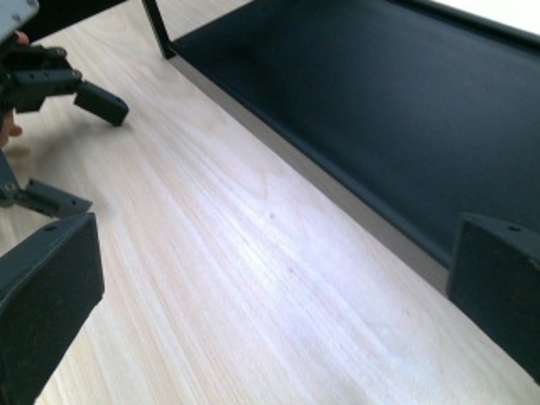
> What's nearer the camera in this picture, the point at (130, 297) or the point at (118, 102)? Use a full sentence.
In this photo, of the point at (130, 297) and the point at (118, 102), the one closer to the camera is the point at (130, 297).
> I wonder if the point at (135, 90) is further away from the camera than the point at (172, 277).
Yes
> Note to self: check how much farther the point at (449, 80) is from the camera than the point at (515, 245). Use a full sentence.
The additional distance from the camera to the point at (449, 80), beyond the point at (515, 245), is 193mm.
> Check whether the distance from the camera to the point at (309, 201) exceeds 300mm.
No
